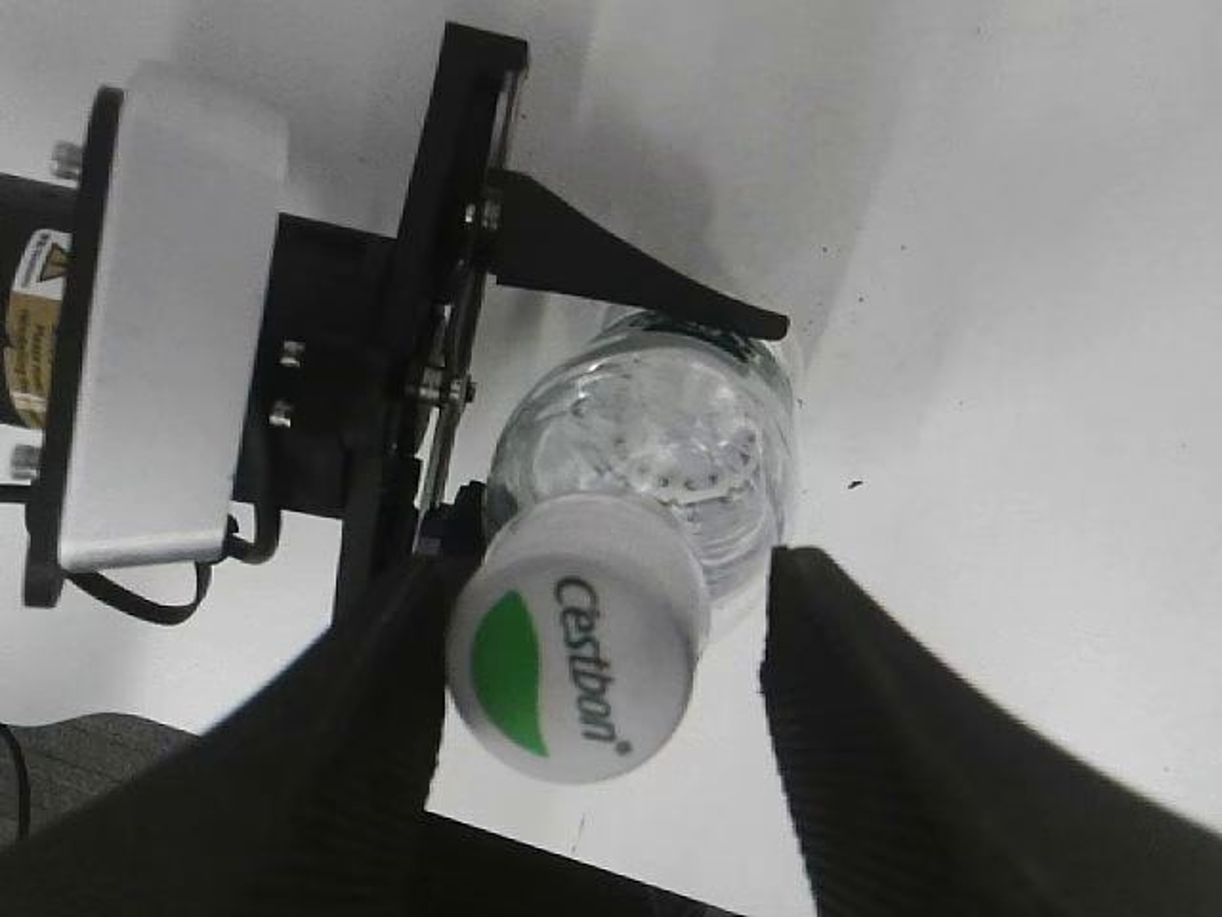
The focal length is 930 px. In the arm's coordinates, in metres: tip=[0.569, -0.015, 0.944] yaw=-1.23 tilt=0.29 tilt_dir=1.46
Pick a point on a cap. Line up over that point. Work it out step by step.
Cap: at (569, 660)
Going straight down, the gripper lands at: (607, 619)
Offset right in the picture: about 0.000 m
Offset up in the picture: about 0.004 m
Picture right, in the arm's axes = (cos(yaw), sin(yaw)) = (cos(-1.23), sin(-1.23)) = (0.334, -0.942)
Picture up, in the arm's axes = (-sin(yaw), cos(yaw)) = (0.942, 0.334)
Move = offset right * picture right + offset up * picture up = 0.000 * (0.334, -0.942) + 0.004 * (0.942, 0.334) = (0.004, 0.001) m
Goal = tip + move = (0.569, -0.015) + (0.004, 0.001) = (0.573, -0.014) m
Length of the move = sqrt(0.004^2 + 0.001^2) = 0.004 m
Lined up before moving (within 0.02 m)? 0.004 < 0.02, so yes
